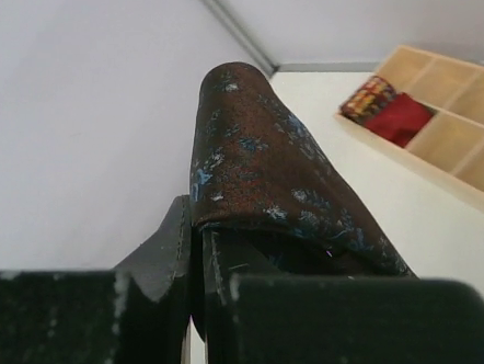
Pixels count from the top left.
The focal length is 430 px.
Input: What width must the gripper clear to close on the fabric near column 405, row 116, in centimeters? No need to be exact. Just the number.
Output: 7
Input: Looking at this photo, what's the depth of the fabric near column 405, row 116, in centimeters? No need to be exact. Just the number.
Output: 60
